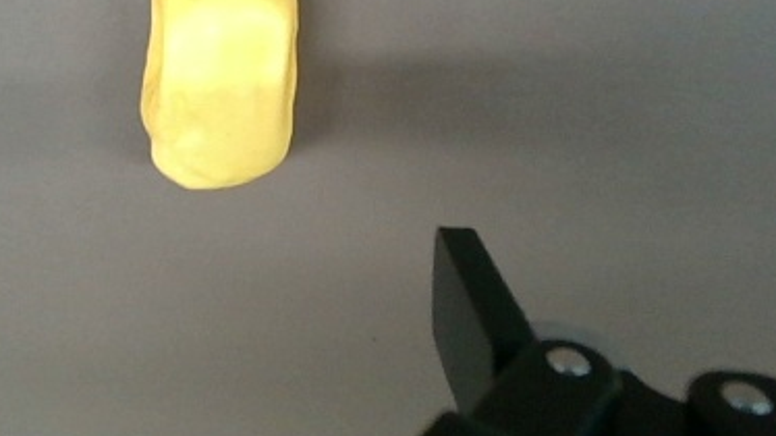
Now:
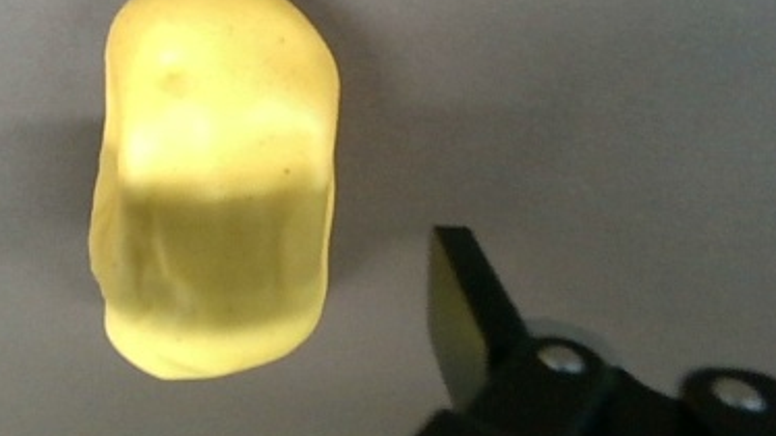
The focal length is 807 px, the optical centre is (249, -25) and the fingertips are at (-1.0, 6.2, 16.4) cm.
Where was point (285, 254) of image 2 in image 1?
[263, 107]
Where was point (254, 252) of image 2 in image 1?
[245, 106]
